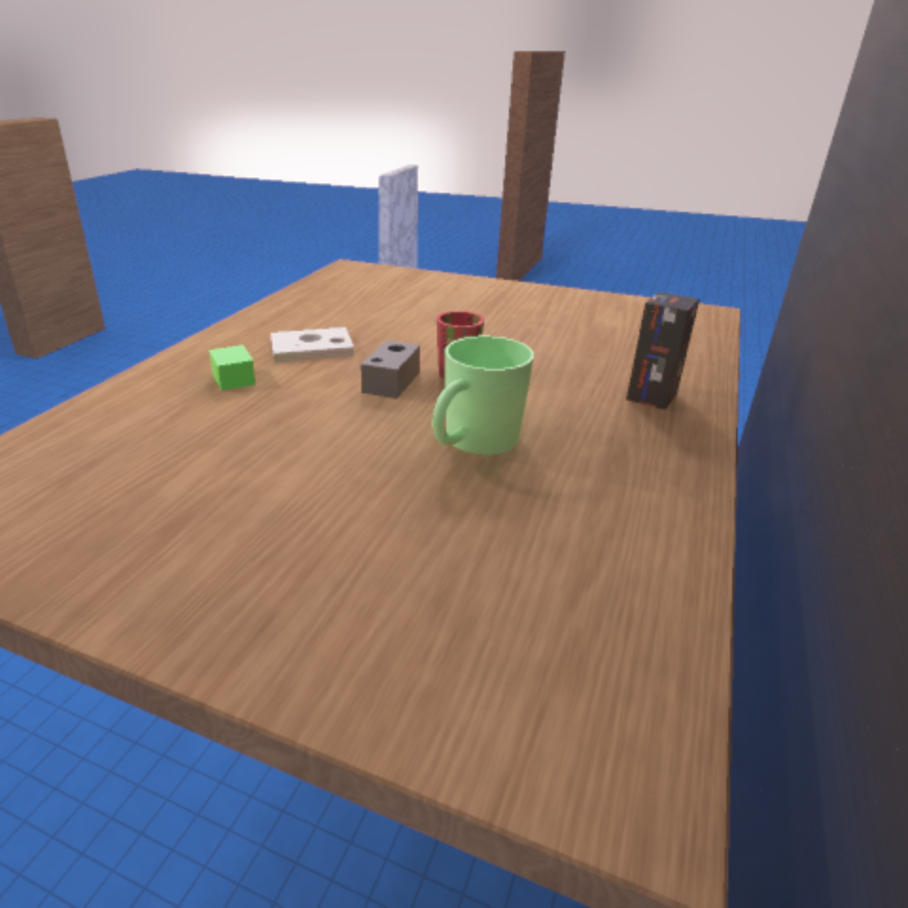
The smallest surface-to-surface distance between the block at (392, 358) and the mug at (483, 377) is 0.074 meters.
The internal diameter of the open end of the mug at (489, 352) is 0.071 meters.
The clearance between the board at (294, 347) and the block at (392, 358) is 0.049 meters.
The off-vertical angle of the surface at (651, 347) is 0 degrees.
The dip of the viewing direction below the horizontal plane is 31 degrees.
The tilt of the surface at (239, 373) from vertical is 1 degree.
